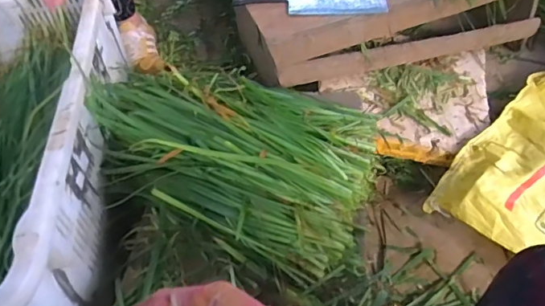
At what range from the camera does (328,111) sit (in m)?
0.664

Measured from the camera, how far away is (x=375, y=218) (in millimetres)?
844

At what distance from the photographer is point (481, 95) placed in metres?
0.932

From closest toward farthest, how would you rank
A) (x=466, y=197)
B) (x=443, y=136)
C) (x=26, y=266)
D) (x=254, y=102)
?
(x=26, y=266)
(x=254, y=102)
(x=466, y=197)
(x=443, y=136)

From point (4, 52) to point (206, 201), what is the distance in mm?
590

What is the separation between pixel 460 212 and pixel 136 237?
47.7 centimetres

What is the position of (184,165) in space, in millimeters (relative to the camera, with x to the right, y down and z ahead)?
(-113, 16, 638)

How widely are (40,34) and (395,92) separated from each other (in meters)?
0.669

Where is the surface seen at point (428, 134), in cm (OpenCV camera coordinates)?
(28.4, -3.4, 86.1)

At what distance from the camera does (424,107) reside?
91.0 centimetres

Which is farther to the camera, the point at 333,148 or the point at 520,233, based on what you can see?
the point at 520,233

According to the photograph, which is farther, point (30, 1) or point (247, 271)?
point (30, 1)

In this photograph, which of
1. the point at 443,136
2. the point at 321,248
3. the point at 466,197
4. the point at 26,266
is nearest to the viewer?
the point at 26,266

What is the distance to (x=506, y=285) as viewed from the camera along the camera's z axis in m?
0.407

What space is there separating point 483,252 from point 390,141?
0.781ft

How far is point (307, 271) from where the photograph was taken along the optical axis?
567 millimetres

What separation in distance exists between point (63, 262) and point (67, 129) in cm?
15.0

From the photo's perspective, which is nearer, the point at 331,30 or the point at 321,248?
the point at 321,248

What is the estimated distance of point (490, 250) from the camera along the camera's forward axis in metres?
0.777

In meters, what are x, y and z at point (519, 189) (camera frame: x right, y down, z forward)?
(0.407, 0.061, 0.776)

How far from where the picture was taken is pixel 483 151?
0.818m

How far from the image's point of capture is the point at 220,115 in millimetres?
625

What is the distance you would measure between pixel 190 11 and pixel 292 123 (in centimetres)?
77.6
